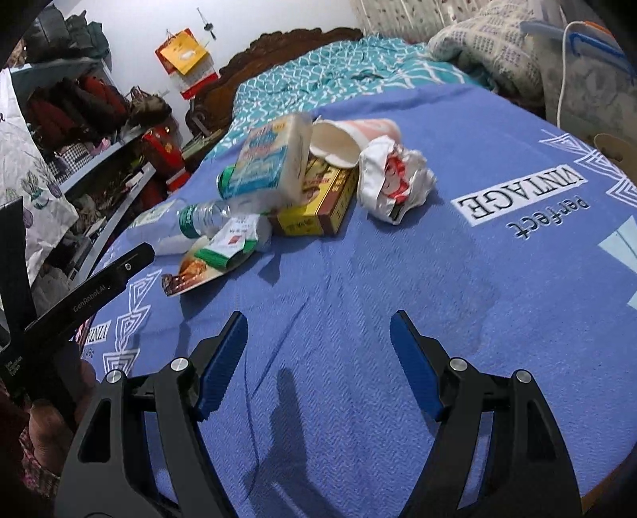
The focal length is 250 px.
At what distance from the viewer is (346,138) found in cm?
20.9

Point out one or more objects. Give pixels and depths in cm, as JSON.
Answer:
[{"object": "crumpled white wrapper", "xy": [392, 179], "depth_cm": 17.2}, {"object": "yellow box", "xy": [319, 207], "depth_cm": 19.4}]

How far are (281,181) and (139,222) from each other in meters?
0.25

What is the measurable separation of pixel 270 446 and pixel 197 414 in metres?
0.08

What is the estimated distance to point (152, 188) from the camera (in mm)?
1621

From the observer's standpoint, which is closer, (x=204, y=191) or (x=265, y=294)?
(x=265, y=294)

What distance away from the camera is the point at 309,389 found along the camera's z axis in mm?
124

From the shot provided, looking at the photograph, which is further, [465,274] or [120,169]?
[120,169]

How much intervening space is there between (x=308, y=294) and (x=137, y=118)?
2.21m

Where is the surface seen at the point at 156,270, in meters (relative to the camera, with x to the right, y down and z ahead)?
(-0.231, 0.021, 0.296)

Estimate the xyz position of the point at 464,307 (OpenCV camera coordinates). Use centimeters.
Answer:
(8.4, 2.9, 12.1)

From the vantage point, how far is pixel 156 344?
196 millimetres

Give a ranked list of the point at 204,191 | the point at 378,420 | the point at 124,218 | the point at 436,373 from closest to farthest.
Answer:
the point at 436,373 → the point at 378,420 → the point at 204,191 → the point at 124,218

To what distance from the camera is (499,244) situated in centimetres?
13.5

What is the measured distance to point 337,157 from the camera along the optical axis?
0.756ft

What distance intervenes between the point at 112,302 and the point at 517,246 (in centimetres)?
52.6

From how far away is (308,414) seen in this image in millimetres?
114

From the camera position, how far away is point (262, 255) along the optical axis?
0.22 meters
